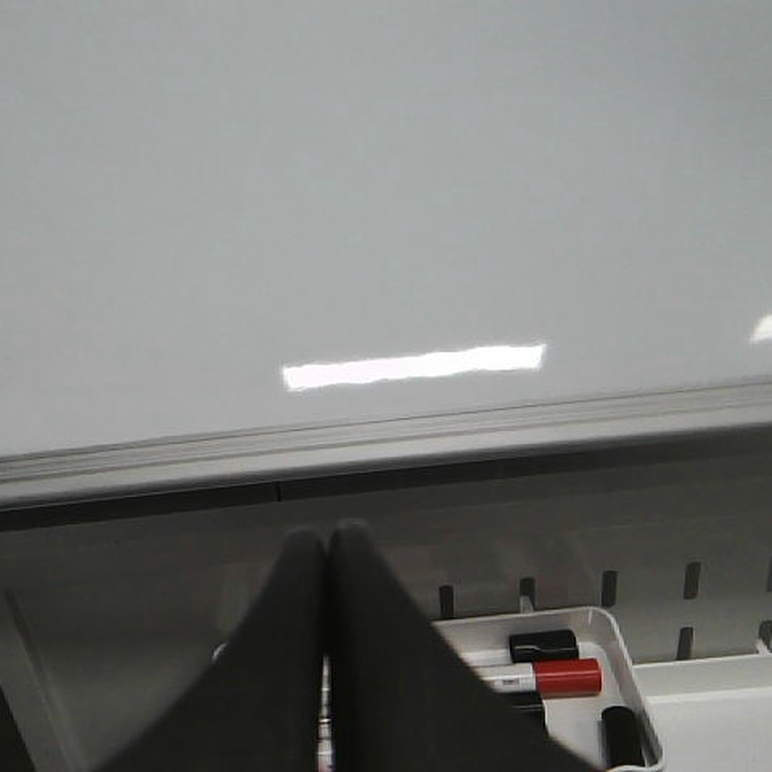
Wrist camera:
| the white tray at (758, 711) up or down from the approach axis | Down |
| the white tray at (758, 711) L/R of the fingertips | Right |
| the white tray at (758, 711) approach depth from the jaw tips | 21 cm |
